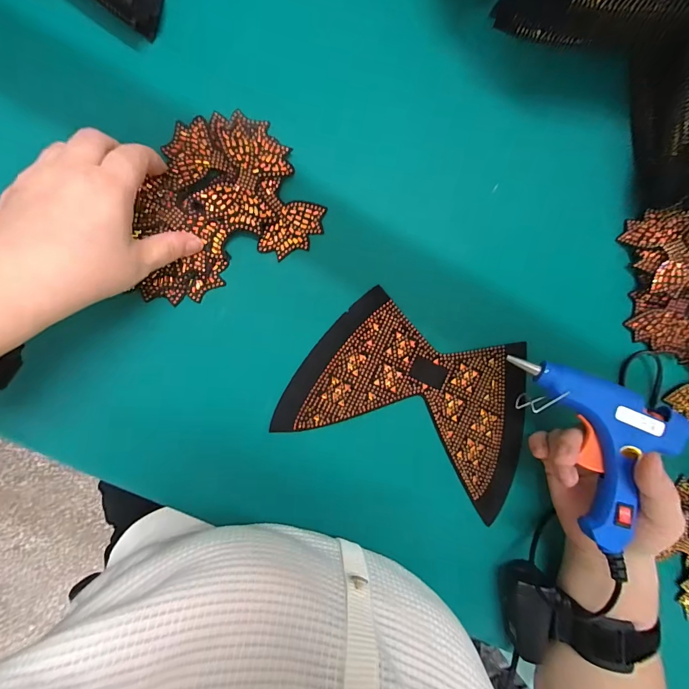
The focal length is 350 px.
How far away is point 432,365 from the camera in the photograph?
30.6 cm

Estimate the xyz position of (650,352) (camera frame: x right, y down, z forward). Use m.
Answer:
(0.281, 0.007, 0.325)

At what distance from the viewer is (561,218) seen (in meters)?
0.34

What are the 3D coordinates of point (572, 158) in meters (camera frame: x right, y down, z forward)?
(0.211, -0.172, 0.327)

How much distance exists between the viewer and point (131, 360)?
0.939 feet

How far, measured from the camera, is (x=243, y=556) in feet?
0.72

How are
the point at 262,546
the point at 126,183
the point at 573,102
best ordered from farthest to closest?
the point at 573,102
the point at 262,546
the point at 126,183

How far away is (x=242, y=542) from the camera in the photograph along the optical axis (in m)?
0.23

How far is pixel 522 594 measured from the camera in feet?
0.93

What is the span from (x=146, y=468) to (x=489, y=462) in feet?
0.96

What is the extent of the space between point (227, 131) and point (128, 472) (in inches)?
11.13

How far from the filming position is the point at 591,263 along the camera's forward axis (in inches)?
13.12

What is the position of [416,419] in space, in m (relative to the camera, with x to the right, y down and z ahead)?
(0.063, 0.065, 0.308)

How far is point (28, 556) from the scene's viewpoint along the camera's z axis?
978mm

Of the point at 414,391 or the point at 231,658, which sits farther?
the point at 414,391

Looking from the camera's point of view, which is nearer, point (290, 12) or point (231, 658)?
point (231, 658)

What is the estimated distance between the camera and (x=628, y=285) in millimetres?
324

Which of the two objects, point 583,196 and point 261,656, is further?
point 583,196

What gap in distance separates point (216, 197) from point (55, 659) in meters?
0.28

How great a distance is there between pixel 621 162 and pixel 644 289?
0.380ft

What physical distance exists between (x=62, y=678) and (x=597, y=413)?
0.34m

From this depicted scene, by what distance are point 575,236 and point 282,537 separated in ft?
1.21

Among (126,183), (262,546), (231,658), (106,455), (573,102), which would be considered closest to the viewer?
(231,658)
